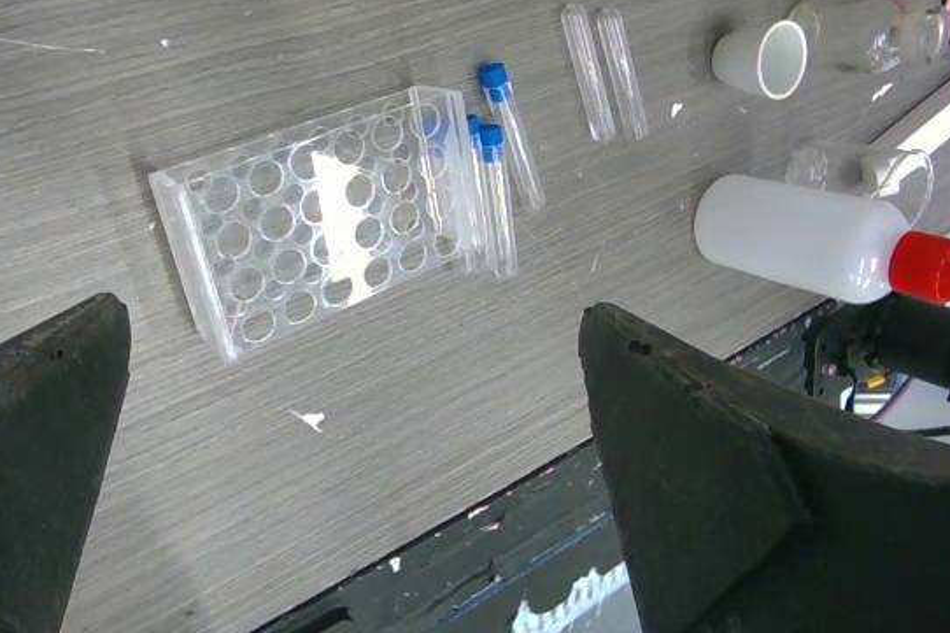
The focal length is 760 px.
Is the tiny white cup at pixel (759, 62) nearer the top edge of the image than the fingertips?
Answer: Yes.
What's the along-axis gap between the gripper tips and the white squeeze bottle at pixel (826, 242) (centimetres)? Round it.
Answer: Ignoring sideways offset, the white squeeze bottle at pixel (826, 242) is ahead of the fingertips along the tool axis by 17 centimetres.
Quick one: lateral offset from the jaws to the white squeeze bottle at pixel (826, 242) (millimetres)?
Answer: The horizontal offset in the image from the tool tip to the white squeeze bottle at pixel (826, 242) is 256 millimetres right.
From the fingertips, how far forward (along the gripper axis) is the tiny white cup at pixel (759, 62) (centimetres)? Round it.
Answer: For the fingertips to be even with the tiny white cup at pixel (759, 62), the arm must advance 26 centimetres.
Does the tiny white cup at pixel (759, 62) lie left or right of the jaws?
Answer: Horizontally, the tiny white cup at pixel (759, 62) is offset from the gripper to the right.
